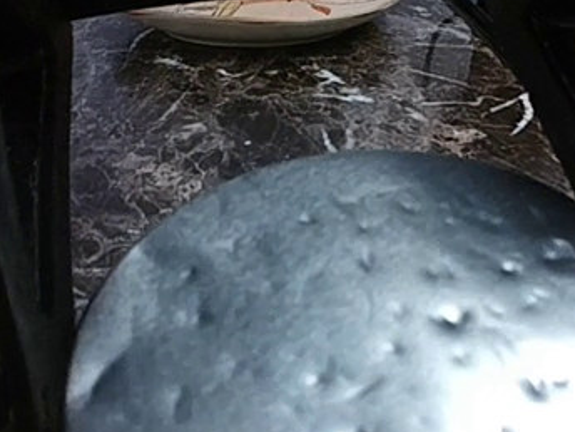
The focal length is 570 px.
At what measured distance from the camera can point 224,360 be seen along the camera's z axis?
2.52 inches

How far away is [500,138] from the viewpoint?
0.808 feet

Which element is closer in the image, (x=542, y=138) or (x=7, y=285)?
(x=7, y=285)

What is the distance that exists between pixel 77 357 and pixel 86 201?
0.15 m

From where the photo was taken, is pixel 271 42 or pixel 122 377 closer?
pixel 122 377

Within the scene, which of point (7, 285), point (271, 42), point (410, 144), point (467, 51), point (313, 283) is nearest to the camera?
point (7, 285)

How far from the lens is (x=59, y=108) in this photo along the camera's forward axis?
0.09 meters

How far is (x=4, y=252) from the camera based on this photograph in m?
0.05

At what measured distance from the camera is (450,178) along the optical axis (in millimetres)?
89

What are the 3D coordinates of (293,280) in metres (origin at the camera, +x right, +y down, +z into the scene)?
(0.001, 0.008, 0.074)

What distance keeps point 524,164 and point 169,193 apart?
0.14 m

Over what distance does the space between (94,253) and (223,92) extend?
122mm

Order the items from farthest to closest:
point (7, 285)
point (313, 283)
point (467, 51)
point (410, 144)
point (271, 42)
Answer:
point (467, 51)
point (271, 42)
point (410, 144)
point (313, 283)
point (7, 285)

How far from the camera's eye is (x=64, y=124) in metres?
0.09

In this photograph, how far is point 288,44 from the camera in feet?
1.05

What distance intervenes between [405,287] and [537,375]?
2.0 cm

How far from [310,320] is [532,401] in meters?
0.03

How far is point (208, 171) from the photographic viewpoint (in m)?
0.22

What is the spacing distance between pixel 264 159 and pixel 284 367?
6.64 inches

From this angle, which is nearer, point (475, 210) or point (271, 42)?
point (475, 210)

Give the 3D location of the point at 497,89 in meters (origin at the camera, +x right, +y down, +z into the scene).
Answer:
(0.110, -0.069, 0.289)

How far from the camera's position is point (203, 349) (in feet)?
0.21

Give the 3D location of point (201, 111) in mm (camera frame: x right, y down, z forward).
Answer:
(-40, -48, 260)
